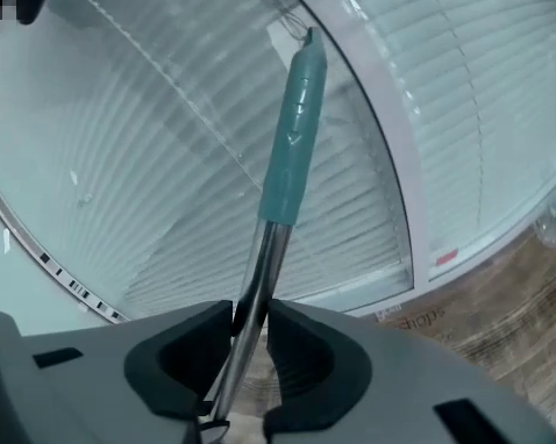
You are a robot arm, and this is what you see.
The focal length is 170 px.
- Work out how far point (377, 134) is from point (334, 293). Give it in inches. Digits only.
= 13.8
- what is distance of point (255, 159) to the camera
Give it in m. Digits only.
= 0.224
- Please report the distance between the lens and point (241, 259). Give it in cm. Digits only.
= 34.7
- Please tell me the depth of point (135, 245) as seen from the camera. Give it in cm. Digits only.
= 32.4
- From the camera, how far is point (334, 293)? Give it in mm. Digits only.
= 406
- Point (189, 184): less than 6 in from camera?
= No
